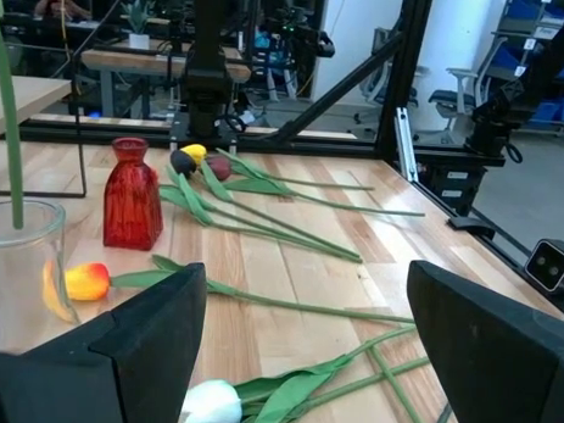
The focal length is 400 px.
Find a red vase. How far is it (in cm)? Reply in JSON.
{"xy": [132, 199], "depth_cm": 40.9}
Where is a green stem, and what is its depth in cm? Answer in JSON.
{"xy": [373, 351], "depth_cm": 33.4}
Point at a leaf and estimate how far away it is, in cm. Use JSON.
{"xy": [132, 278], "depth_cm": 37.3}
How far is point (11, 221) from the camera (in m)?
0.192
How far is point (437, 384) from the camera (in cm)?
31.2
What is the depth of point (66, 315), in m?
0.209
